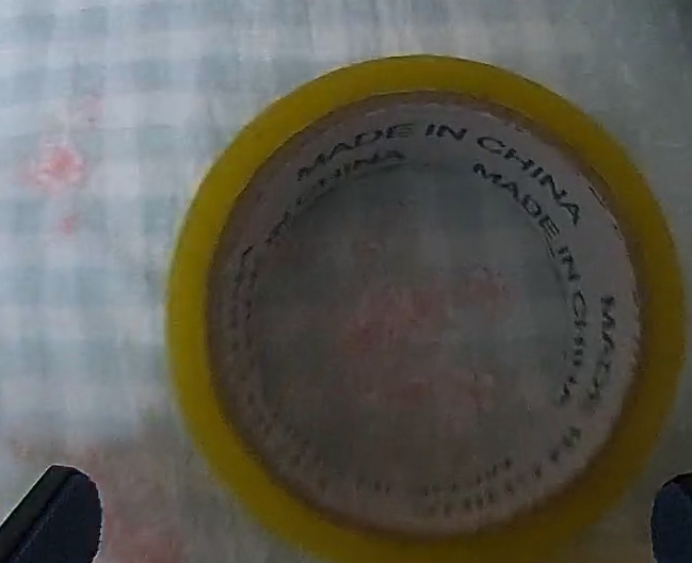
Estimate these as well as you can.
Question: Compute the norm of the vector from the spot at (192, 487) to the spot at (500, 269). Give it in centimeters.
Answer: 8.6 cm

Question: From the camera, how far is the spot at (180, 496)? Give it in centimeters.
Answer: 14.1 cm

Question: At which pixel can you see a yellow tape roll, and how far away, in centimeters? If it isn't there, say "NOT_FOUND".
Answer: (428, 309), 14.5 cm

